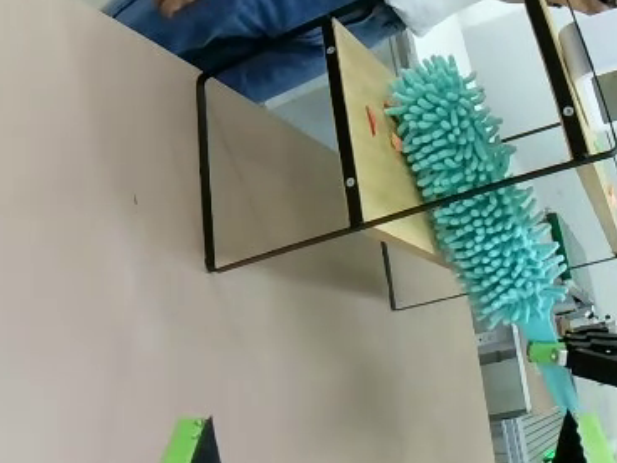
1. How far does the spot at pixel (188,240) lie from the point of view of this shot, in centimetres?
55.1 cm
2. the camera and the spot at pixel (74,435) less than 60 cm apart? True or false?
true
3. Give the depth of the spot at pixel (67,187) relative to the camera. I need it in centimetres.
44.8 cm
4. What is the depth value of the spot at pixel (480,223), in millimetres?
536 mm
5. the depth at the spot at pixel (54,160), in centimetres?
44.4 cm
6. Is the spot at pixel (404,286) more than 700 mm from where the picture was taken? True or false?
true
